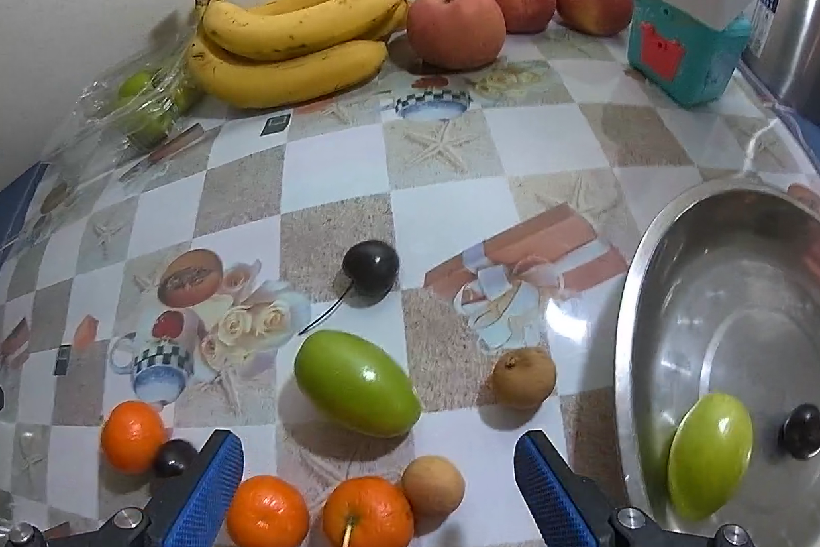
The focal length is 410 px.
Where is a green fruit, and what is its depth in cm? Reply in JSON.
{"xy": [353, 381], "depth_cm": 15.7}
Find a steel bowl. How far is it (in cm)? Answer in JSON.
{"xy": [714, 264], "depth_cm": 16.2}
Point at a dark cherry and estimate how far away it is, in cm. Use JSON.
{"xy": [177, 453], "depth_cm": 17.7}
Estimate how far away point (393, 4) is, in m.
0.226
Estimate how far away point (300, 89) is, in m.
0.259
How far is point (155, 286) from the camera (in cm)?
24.3
